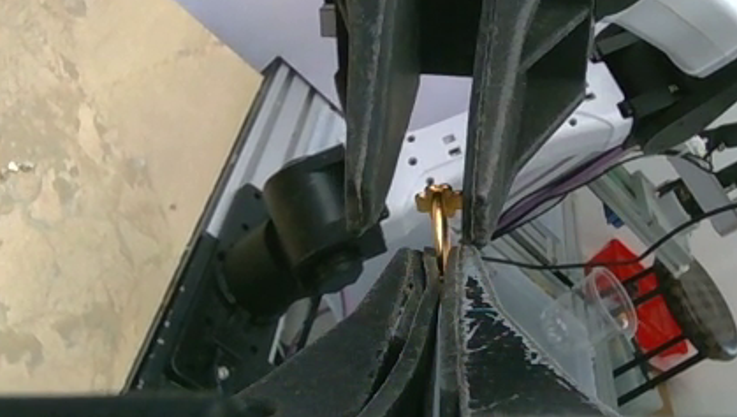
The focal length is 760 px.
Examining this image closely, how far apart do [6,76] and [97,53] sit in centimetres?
9.0

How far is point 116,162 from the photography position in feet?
1.962

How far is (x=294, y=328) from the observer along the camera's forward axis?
637 mm

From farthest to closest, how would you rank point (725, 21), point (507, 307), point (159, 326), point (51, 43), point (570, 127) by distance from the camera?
1. point (507, 307)
2. point (51, 43)
3. point (159, 326)
4. point (570, 127)
5. point (725, 21)

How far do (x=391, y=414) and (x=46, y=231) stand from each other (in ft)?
1.636

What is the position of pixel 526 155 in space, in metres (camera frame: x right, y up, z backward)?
(0.038, 0.013, -0.176)

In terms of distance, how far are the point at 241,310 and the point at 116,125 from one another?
174mm

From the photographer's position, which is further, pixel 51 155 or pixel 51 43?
pixel 51 43

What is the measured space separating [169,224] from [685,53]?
0.396 metres

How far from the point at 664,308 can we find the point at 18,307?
1884 mm

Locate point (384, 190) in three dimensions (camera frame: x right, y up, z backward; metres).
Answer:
(0.004, 0.004, -0.161)

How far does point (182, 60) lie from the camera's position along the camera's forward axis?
2.348ft

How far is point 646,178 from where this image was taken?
1.365 meters

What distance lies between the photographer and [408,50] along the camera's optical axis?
0.586 feet

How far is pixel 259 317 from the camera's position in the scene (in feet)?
1.944

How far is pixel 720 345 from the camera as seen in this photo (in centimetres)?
193.2

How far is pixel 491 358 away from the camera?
0.290 ft

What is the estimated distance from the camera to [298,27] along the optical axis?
790mm

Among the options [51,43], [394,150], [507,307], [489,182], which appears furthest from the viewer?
[507,307]

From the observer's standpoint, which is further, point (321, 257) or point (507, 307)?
point (507, 307)

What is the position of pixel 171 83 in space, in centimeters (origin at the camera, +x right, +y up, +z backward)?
(-17.0, 11.2, -69.0)

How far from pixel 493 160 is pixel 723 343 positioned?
204.9 centimetres

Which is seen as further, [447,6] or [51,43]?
[51,43]
